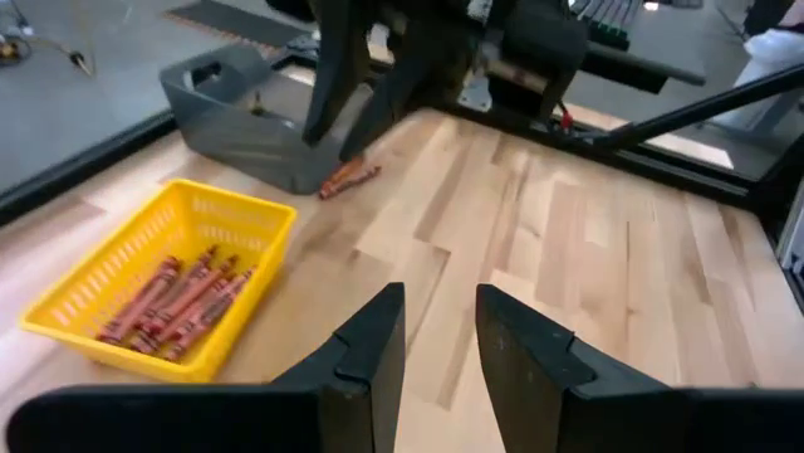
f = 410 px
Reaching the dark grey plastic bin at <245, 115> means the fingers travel 165 mm left, 26 mm up and 305 mm forward.
